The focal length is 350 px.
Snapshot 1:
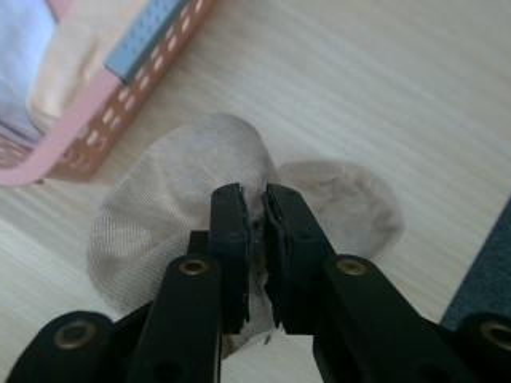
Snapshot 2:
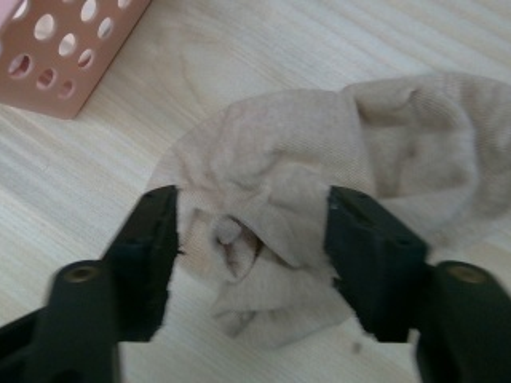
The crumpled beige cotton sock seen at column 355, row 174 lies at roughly 14.9 centimetres from the camera.
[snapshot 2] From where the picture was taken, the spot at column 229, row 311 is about 16.0 centimetres away.
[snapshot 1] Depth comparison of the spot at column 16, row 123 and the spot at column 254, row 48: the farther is the spot at column 254, row 48.
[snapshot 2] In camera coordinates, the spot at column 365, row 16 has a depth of 16.3 centimetres.
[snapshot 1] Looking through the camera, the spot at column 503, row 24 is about 25.8 centimetres away.
